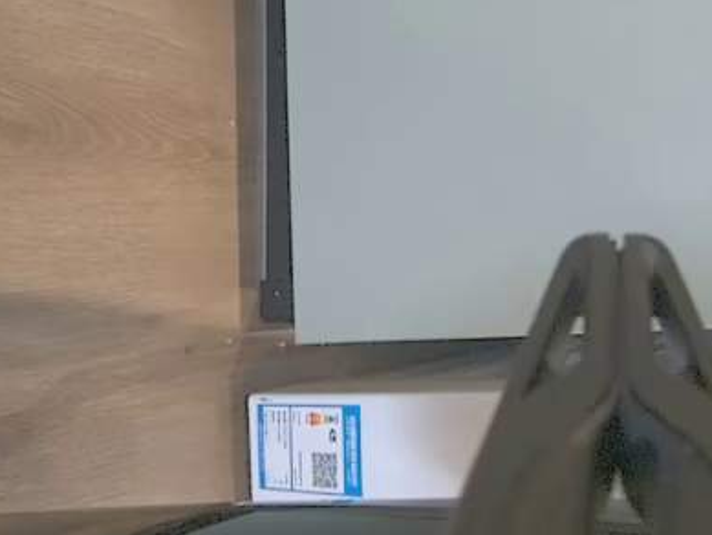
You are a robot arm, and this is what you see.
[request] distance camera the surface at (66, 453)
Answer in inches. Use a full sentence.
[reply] The surface at (66, 453) sits 27.1 inches from the camera.
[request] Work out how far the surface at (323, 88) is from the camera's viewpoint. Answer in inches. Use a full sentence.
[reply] Along the camera's viewing axis, the surface at (323, 88) is 27.4 inches out.
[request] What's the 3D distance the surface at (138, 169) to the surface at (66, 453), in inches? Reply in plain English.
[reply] Straight-line distance, the surface at (138, 169) to the surface at (66, 453): 8.1 inches.
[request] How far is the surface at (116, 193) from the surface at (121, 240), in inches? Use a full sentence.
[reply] The distance separating the surface at (116, 193) and the surface at (121, 240) is roughly 1.4 inches.
